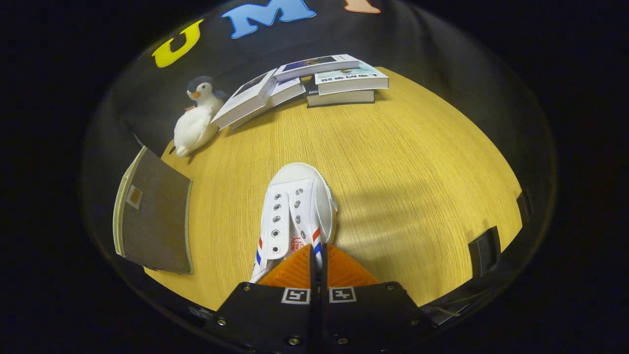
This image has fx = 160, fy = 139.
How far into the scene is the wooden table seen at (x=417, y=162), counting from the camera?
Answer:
8.8 in
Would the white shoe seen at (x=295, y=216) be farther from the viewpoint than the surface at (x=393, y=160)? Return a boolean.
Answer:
false
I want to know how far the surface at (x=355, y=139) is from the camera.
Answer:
10.9 in
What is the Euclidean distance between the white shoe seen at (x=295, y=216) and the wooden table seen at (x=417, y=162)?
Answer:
8.2 in
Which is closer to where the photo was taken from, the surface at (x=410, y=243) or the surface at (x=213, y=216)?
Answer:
the surface at (x=410, y=243)
